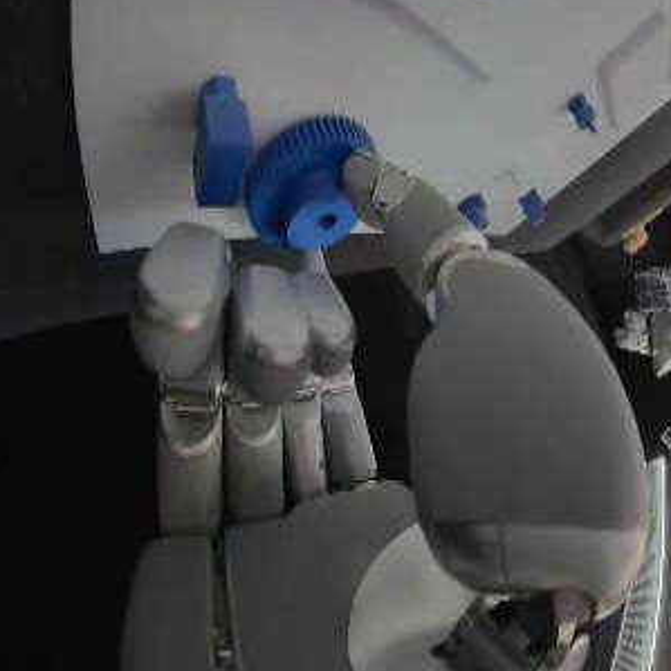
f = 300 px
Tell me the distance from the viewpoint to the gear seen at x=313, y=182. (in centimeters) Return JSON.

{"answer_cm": 10.8}

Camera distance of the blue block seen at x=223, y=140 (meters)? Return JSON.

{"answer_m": 0.063}

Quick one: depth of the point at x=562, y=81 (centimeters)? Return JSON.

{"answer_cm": 10.8}

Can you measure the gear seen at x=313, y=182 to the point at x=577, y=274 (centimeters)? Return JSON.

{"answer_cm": 266.0}

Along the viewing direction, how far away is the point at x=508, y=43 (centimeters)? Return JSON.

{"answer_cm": 8.1}

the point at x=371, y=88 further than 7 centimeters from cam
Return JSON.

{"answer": true}

